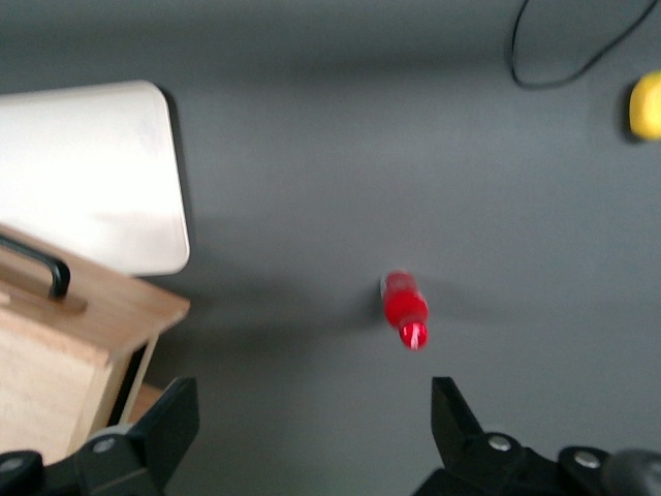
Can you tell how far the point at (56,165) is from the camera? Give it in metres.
Roughly 0.583 metres.
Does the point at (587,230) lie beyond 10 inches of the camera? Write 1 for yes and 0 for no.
1
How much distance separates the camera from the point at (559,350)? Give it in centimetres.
Roughly 61.0 centimetres.
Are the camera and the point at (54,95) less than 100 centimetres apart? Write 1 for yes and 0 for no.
1
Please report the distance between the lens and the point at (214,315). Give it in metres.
Roughly 0.619 metres.
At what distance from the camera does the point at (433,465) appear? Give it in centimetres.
Roughly 65.3 centimetres.
